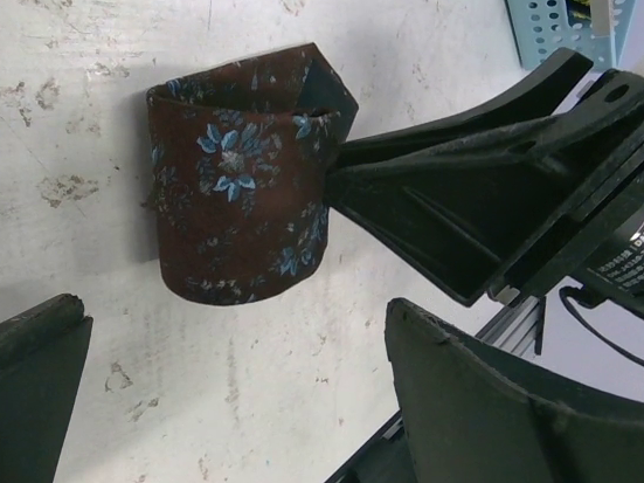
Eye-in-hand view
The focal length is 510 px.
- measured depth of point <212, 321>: 23.7 cm
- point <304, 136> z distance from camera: 17.9 cm
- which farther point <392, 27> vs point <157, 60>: Point <392, 27>
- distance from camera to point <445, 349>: 10.6 cm
